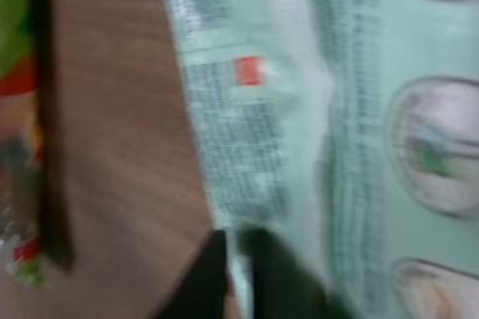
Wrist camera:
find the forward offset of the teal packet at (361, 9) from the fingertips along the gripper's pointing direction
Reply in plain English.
Around 0.7 centimetres forward.
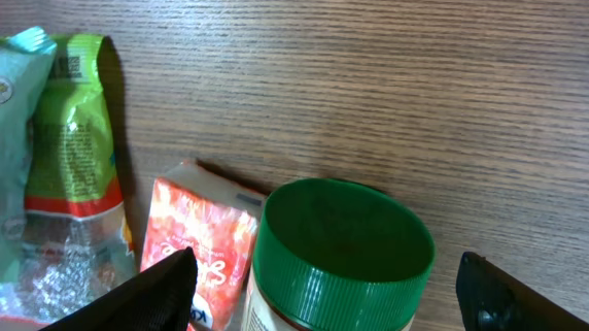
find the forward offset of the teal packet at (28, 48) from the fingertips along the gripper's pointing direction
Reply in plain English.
Around 8.2 centimetres forward.
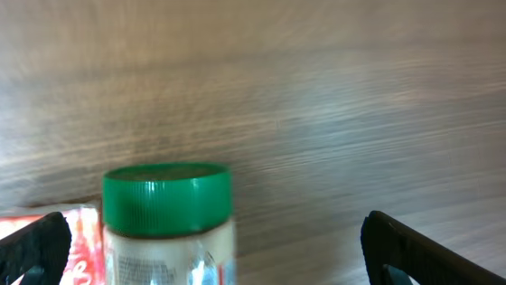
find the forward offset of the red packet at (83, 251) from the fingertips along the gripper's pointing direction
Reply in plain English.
Around 3.4 centimetres forward.
